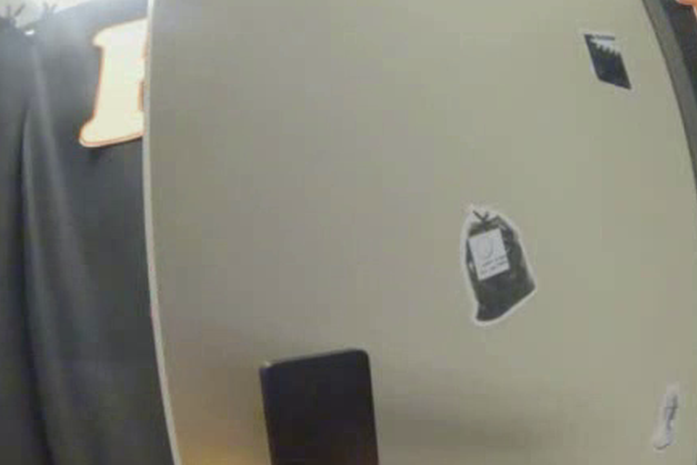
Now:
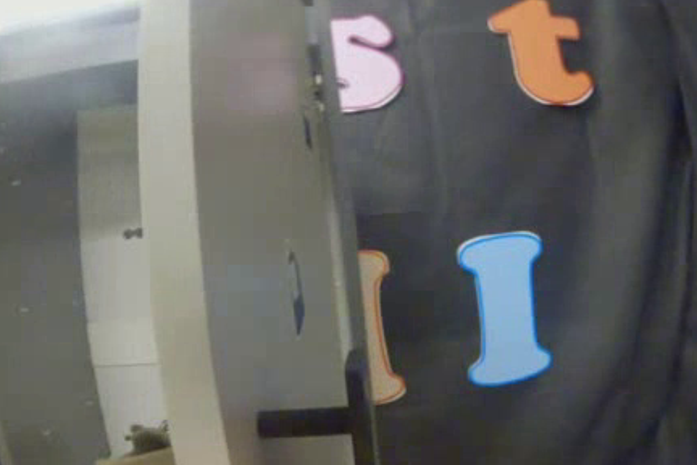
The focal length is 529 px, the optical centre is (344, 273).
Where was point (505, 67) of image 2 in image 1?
[696, 40]
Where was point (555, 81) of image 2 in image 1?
out of view
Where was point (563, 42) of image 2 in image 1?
out of view
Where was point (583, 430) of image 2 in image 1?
out of view
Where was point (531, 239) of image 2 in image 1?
out of view
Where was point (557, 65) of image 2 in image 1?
out of view
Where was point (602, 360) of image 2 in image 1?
out of view
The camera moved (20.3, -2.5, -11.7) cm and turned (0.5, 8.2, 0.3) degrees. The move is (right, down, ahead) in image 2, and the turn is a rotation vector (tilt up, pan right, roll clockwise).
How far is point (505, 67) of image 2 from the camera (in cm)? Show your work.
Match in image 1: (696, 40)
Lens distortion: too large to triangulate
Depth ≈ 88.2 cm
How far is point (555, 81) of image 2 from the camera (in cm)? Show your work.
Match in image 1: out of view, so can't triangulate
Depth ≈ 86.9 cm
